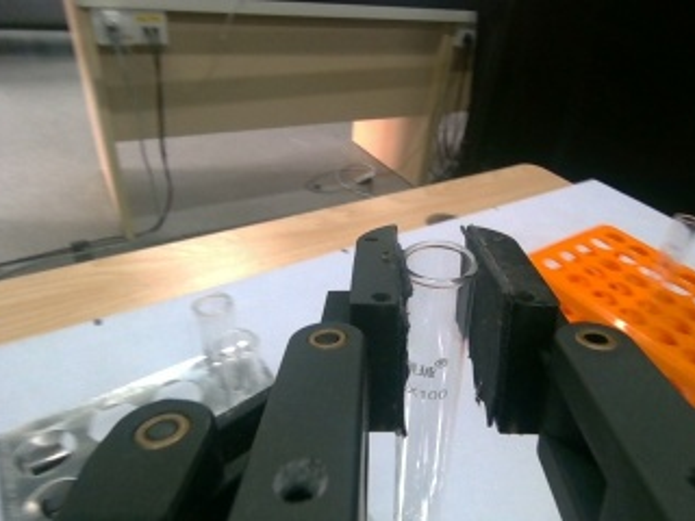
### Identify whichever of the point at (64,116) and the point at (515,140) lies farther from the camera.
point at (64,116)

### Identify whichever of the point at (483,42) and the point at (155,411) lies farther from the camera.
point at (483,42)

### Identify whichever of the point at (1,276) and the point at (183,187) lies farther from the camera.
point at (183,187)

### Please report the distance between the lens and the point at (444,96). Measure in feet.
6.0

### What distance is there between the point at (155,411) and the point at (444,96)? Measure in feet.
6.3

